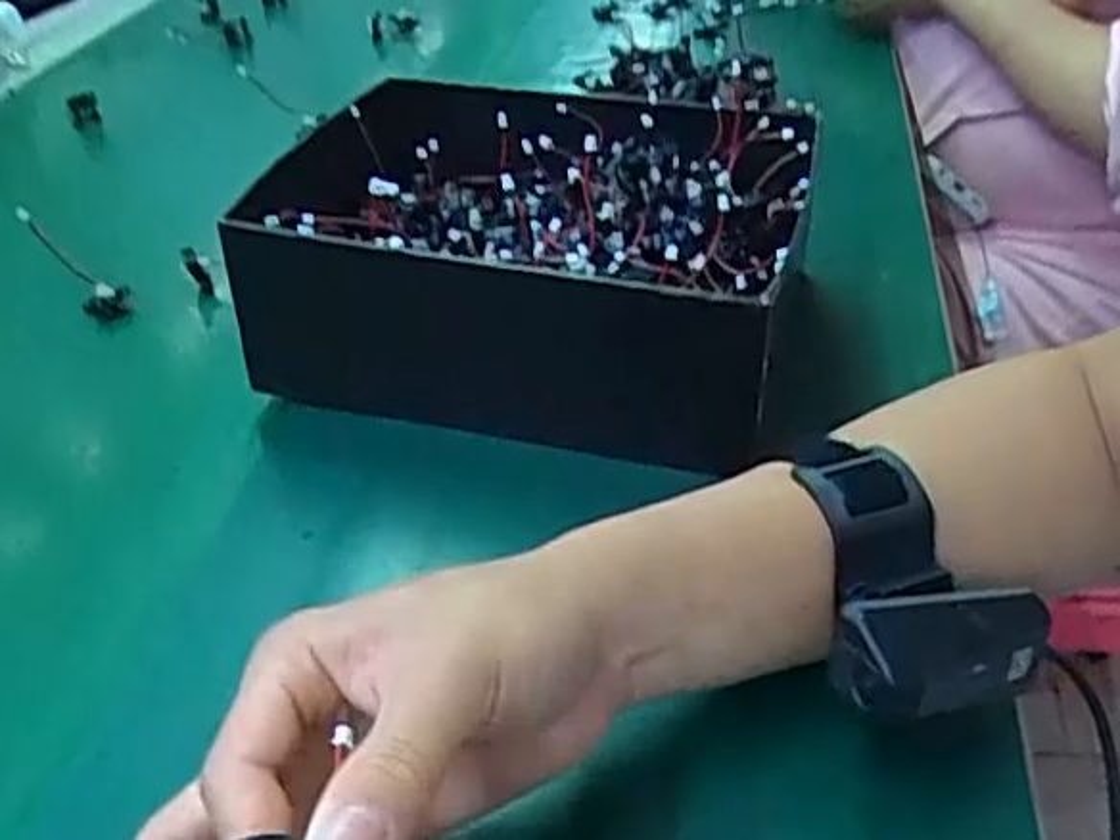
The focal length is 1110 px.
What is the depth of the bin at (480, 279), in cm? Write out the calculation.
Edges: (224, 215), (779, 295)
True size ≈ 26.5 cm
Size in pixels = √((779 - 224)² + (295 - 215)²) = 561 px
Depth = focal length · true size / size in pixels = 1110 · 26.5 / 561 = 52.4 cm
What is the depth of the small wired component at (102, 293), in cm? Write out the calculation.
Edges: (16, 216), (131, 305)
True size ≈ 7.9 cm
Size in pixels = √((131 - 16)² + (305 - 216)²) = 145 px
Depth = focal length · true size / size in pixels = 1110 · 7.9 / 145 = 60.5 cm
